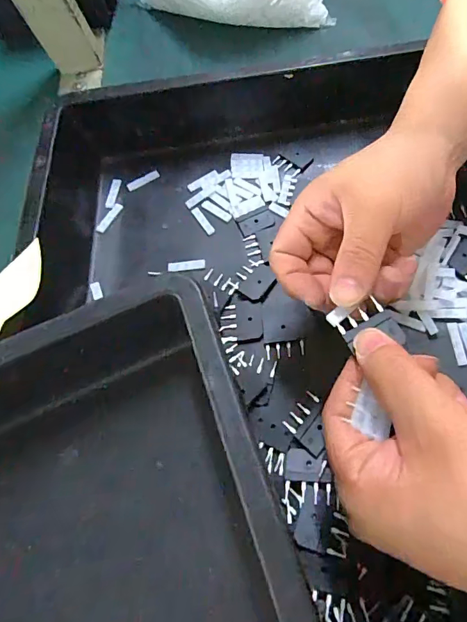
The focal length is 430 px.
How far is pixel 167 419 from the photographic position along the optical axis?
26.9 cm

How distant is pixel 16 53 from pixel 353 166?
516 millimetres

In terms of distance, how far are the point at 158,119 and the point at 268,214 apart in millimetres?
136

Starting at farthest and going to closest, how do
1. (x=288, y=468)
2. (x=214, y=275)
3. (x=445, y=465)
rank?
(x=214, y=275)
(x=288, y=468)
(x=445, y=465)

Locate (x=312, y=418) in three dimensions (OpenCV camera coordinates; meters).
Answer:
(0.056, 0.067, 0.301)

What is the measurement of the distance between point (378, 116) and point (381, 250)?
21.9cm

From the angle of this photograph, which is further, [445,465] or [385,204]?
[385,204]

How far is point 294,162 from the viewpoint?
14.54 inches

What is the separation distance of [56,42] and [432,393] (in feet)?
1.637

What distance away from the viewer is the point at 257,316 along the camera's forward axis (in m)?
0.332

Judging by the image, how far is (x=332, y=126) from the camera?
0.375 metres

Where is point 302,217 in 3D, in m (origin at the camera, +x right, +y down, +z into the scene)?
(0.043, -0.056, 0.243)

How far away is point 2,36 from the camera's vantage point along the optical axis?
529 millimetres

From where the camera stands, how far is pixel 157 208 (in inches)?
15.11

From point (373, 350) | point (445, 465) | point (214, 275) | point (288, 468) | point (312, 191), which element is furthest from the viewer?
point (214, 275)

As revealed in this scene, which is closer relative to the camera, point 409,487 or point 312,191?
point 409,487

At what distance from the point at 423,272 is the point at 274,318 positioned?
0.119 meters

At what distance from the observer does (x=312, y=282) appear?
0.240 metres

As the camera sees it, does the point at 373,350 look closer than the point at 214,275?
Yes

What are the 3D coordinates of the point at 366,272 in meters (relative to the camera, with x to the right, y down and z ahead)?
(0.071, -0.021, 0.217)

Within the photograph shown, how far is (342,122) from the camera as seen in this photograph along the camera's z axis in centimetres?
37.2

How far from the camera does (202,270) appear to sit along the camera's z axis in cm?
35.5

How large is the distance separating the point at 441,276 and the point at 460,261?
0.072 ft
